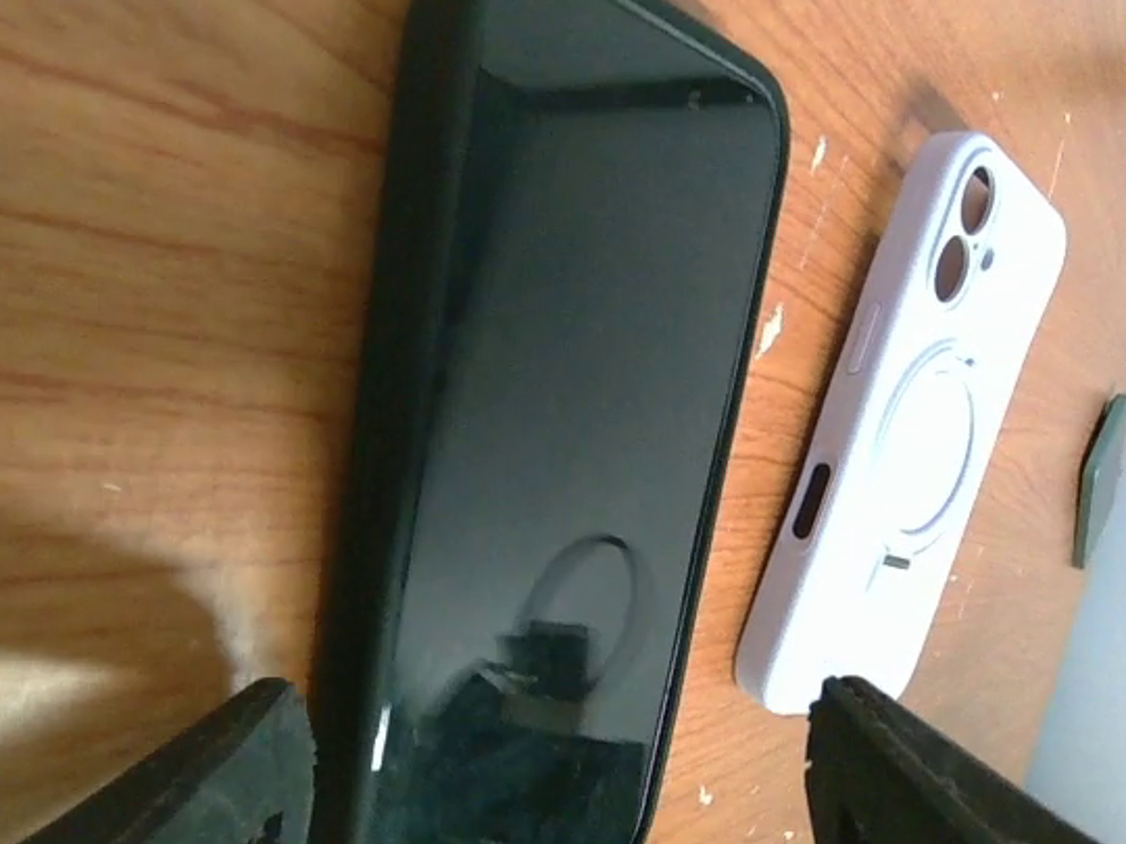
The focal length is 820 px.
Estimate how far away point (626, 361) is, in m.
0.120
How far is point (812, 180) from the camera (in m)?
0.173
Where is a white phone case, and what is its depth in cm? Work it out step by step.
Location: (968, 259)
Edge pixels: (803, 711), (1006, 157)
Size in the image = √((1006 − 803)² + (711 − 157)²) = 590 px
Physical size ≈ 14.8 cm
Depth = focal length × physical size / size in the image = 820 × 14.8 / 590 = 20.6 cm
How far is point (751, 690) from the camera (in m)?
0.199
